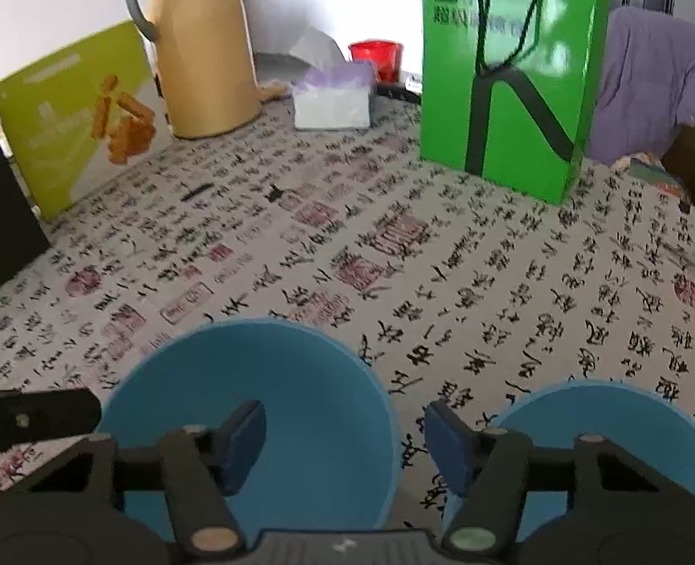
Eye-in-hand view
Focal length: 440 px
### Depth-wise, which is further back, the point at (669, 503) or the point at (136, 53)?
My answer is the point at (136, 53).

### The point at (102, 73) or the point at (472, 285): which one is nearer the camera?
The point at (472, 285) sits closer.

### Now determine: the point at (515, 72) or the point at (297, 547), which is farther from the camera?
That's the point at (515, 72).

